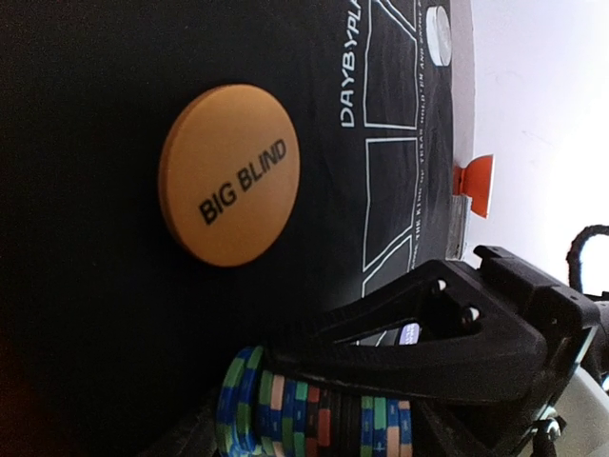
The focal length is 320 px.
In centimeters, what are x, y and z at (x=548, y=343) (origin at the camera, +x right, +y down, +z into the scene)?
(7.6, 3.4, 8.0)

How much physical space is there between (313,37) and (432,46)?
0.203 meters

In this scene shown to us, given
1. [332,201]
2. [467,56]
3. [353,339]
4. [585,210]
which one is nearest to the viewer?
[353,339]

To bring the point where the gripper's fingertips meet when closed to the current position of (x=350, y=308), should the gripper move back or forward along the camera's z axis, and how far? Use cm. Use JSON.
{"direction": "forward", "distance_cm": 1.8}

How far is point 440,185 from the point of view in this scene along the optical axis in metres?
0.302

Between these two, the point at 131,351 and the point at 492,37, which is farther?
the point at 492,37

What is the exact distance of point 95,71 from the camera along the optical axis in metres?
0.044

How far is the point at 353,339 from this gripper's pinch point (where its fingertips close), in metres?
0.027

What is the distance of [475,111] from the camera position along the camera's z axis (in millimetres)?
696

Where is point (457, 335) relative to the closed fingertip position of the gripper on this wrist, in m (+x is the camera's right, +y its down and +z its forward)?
(0.051, -0.017, 0.010)

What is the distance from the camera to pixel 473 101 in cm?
62.8

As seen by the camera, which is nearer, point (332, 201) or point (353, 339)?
point (353, 339)

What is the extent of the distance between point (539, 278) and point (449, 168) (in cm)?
24.9

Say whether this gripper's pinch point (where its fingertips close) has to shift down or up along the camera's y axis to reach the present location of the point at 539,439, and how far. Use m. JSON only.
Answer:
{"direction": "down", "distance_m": 0.026}

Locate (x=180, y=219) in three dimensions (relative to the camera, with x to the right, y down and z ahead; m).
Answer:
(-0.029, -0.004, 0.066)

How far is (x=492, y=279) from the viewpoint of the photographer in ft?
0.383

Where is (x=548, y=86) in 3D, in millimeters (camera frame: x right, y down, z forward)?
(575, -371, 578)

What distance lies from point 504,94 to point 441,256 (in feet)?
1.874

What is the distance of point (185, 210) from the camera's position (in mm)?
67

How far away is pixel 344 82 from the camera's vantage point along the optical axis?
0.123 metres

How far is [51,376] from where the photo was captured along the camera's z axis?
0.044m

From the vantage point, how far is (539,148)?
632mm

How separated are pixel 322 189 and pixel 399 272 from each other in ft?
0.455

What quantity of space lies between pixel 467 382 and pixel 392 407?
2.2cm

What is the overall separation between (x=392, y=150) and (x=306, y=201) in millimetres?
94

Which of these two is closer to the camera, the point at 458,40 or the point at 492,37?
the point at 458,40

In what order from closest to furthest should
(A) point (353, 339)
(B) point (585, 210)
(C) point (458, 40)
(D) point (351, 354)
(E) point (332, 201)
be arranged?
(D) point (351, 354)
(A) point (353, 339)
(E) point (332, 201)
(C) point (458, 40)
(B) point (585, 210)
